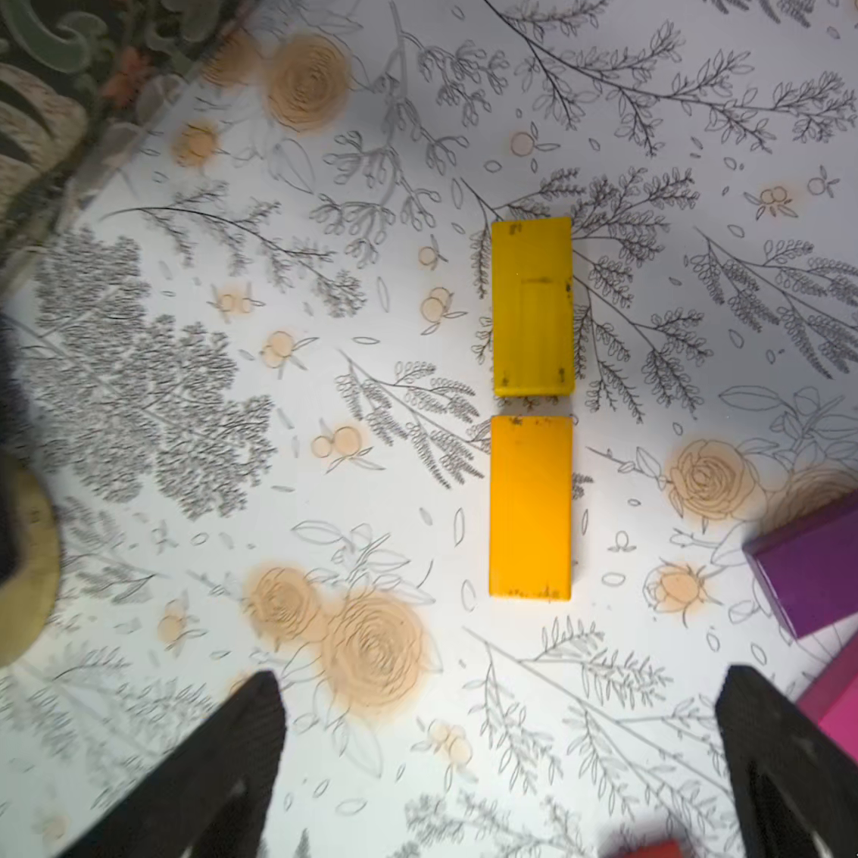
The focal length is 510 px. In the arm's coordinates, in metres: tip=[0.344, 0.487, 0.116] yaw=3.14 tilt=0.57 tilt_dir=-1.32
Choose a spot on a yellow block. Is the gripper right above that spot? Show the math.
Yellow block: at (528, 439)
Going straight down, the gripper lands at: (537, 584)
Error right in the picture ≈ -0.003 m
Error up in the picture ≈ 0.047 m
Picture right, in the arm's axes = (cos(yaw), sin(yaw)) = (cos(3.14), sin(3.14)) = (-1.000, 0.002)
Picture up, in the arm's axes = (-sin(yaw), cos(yaw)) = (-0.002, -1.000)
Move = error right × picture right + error up × picture up = -0.003 × (-1.000, 0.002) + 0.047 × (-0.002, -1.000) = (0.003, -0.047) m
New position = tip + move = (0.344, 0.487) + (0.003, -0.047) = (0.347, 0.440) m
Distance to move = √(0.003² + (-0.047)²) = 0.047 m
Lined up (within 0.02 m)? 0.047 ≥ 0.02, so no
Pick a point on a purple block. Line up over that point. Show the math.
Purple block: at (836, 563)
Going straight down, the gripper lands at: (537, 584)
Error right in the picture ≈ 0.097 m
Error up in the picture ≈ 0.010 m
Picture right, in the arm's axes = (cos(yaw), sin(yaw)) = (cos(3.14), sin(3.14)) = (-1.000, 0.002)
Picture up, in the arm's axes = (-sin(yaw), cos(yaw)) = (-0.002, -1.000)
Move = error right × picture right + error up × picture up = 0.097 × (-1.000, 0.002) + 0.010 × (-0.002, -1.000) = (-0.097, -0.010) m
New position = tip + move = (0.344, 0.487) + (-0.097, -0.010) = (0.247, 0.477) m
Distance to move = √((-0.097)² + (-0.010)²) = 0.098 m
Lined up already (within 0.02 m)? 0.098 ≥ 0.02, so no
